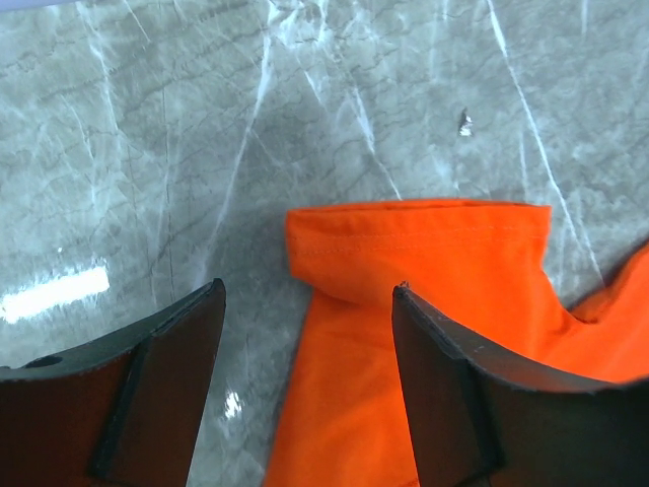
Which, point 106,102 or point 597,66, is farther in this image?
point 597,66

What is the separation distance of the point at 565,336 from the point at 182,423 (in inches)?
8.69

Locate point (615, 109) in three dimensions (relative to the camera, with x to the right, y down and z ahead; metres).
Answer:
(0.188, -0.088, 0.253)

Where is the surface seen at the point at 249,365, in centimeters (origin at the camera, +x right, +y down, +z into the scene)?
(-3.3, 5.4, 18.0)

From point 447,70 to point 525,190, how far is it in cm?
8.3

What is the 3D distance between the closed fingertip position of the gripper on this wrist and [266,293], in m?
0.04

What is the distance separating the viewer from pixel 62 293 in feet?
0.51

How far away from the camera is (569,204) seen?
243 mm

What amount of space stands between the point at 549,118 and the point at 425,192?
0.323 feet

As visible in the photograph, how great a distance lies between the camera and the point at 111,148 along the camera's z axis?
0.16m

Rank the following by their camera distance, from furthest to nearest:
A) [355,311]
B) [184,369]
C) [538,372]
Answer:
[355,311]
[184,369]
[538,372]

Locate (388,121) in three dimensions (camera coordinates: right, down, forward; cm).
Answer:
(3.3, -6.3, 19.9)

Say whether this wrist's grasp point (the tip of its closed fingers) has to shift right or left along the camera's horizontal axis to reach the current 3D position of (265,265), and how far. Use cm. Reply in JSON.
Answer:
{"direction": "left", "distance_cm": 2.0}

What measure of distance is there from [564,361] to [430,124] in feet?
0.53

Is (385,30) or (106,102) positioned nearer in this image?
(106,102)

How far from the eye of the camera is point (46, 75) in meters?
0.15

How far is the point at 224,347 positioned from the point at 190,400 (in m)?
0.06

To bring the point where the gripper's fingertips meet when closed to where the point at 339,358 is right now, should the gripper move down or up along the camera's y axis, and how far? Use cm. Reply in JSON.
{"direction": "down", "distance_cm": 3.6}

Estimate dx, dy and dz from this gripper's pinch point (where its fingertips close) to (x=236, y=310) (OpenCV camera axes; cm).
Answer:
(-3.3, 1.1, 2.8)

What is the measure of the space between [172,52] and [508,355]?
6.54 inches

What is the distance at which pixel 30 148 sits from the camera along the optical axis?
148 millimetres

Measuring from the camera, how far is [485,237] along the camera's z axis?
0.688ft

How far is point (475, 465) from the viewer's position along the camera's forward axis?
69 mm

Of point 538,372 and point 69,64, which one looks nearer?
point 538,372

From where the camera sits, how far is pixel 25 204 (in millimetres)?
149

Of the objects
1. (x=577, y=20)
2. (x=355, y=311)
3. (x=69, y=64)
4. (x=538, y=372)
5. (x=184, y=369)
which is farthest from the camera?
(x=577, y=20)

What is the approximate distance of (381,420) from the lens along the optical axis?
20.1cm
